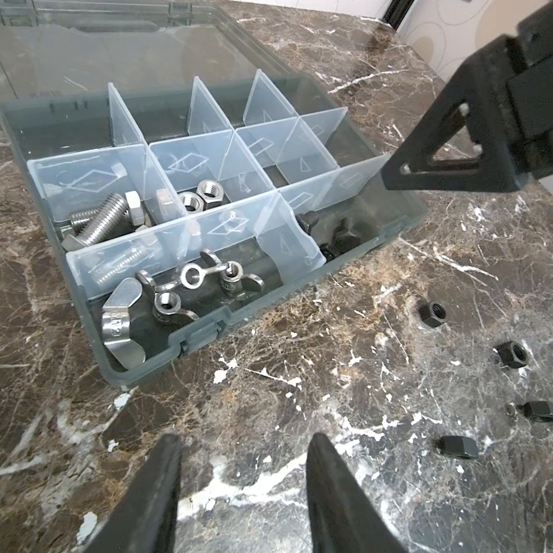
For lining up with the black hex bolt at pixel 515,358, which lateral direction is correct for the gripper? right
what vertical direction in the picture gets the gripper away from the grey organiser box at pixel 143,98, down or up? down
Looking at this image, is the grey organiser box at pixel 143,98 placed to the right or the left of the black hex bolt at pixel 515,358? left
